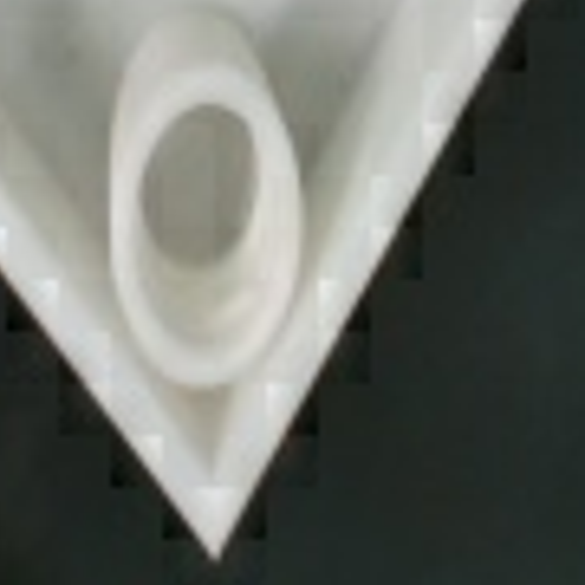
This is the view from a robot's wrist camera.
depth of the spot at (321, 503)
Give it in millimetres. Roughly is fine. 219 mm
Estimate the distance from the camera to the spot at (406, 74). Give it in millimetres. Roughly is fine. 186 mm
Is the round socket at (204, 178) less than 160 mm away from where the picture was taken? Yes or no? no
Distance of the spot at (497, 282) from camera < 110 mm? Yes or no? no
